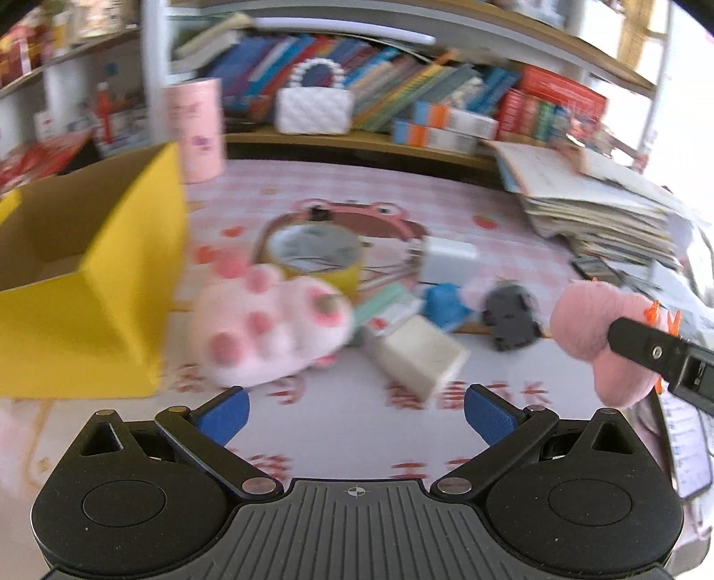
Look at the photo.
(1) Identify whichever of the point at (x=438, y=253) and the point at (x=535, y=381) lies farther from the camera.
Solution: the point at (x=438, y=253)
(2) From the camera, how far is the point at (x=353, y=295)?
Solution: ~29.6 centimetres
(3) how far the point at (x=535, y=381) from the point at (x=259, y=99)
Solution: ~62.4 centimetres
(4) What's the camera depth reading for the point at (x=211, y=48)?
Solution: ~41.5 centimetres
(5) Find the depth of the point at (x=259, y=99).
Solution: ~51.6 centimetres
